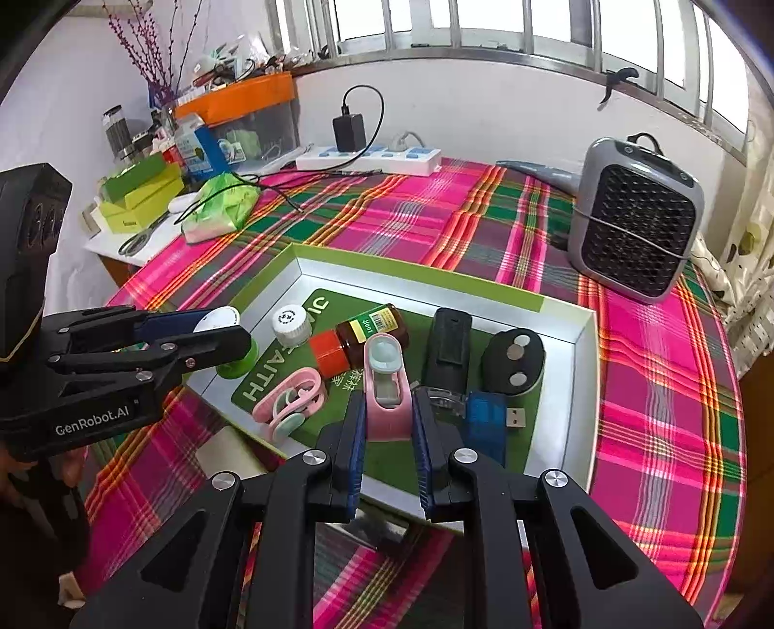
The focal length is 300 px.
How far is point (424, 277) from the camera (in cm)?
20.5
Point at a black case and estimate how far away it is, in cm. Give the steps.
Location: (448, 349)
Edges: (426, 346), (470, 354)
Size in pixels = sqrt((470 - 426)**2 + (354 - 346)**2) = 45 px
True size ~ 2.6 cm
Distance = focal length * true size / size in pixels = 300 * 2.6 / 45 = 17.3 cm
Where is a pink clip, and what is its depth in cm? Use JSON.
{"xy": [385, 382], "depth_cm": 12.3}
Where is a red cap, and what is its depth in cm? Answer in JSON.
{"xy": [328, 353], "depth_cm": 16.7}
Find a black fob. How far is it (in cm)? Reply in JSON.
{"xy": [515, 353], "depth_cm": 15.7}
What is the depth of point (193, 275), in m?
0.296
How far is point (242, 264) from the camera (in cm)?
29.3
